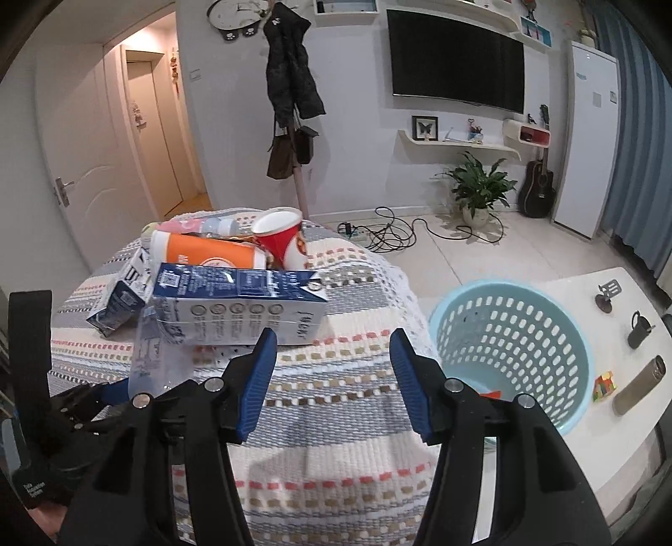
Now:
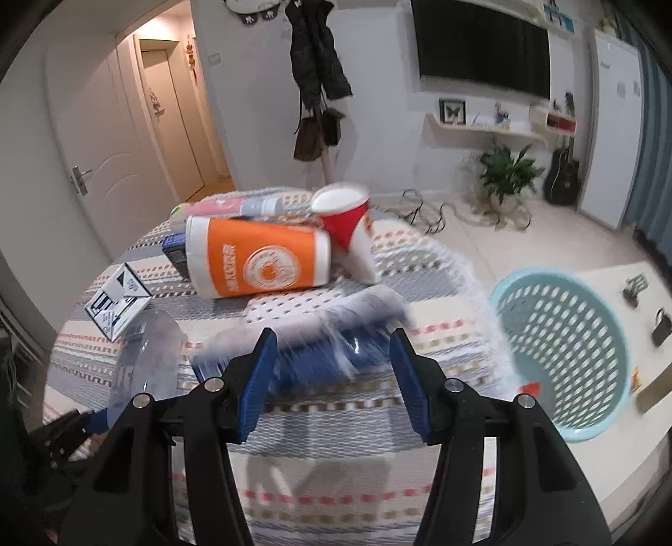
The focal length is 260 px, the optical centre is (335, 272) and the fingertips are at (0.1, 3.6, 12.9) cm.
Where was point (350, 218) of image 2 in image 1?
[283, 238]
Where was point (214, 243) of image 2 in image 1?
[171, 255]
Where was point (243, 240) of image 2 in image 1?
[195, 254]
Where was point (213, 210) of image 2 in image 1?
[177, 229]
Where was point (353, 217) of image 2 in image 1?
[285, 237]
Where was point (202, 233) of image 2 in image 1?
[162, 246]
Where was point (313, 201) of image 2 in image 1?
[256, 223]
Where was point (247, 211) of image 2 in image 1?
[205, 231]
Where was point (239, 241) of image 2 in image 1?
[191, 254]
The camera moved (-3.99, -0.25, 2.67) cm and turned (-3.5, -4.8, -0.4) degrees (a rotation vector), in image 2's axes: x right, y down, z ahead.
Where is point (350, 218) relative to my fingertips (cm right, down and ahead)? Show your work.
Same point in image 1: (283, 238)
Lens distortion: small
With the camera's turn undone = (283, 238) rotated by (3.5, 4.8, 0.4) degrees = (305, 222)
Shift in x = 305 − 350 = -45 px
Pixels from centre = 305 − 335 = -30 px
Depth = (focal length × move right − pixels from centre × move ahead) ÷ shift = (260 × (-3.99) − (-30) × 2.67) ÷ (-45) = (-1037.4 − (-80.1)) ÷ (-45) = -957.3 ÷ (-45) = 21.3 cm
Right of the camera = (x − centre x) × depth ÷ focal length = (350 − 335) × 21.3 ÷ 260 = 1.2 cm
Down from the camera = (y − centre y) × depth ÷ focal length = (218 − 272) × 21.3 ÷ 260 = -4.4 cm
Offset = (right, down, depth) − fingertips = (1.2, -4.4, 21.3) − (0.1, 3.6, 12.9) = (1.1, -8.0, 8.4) cm
Would closing now pinch that exact spot? no
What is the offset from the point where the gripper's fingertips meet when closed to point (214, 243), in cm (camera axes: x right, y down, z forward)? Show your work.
Same point in image 1: (171, 255)
Lens distortion: too large to triangulate
Depth ≈ 19.2 cm
Right of the camera ≈ -9.7 cm
Down from the camera ≈ -2.4 cm
Offset = (right, down, depth) − fingertips = (-9.7, -2.4, 19.2) − (0.1, 3.6, 12.9) = (-9.8, -6.0, 6.3) cm
Would closing now pinch that exact spot? no
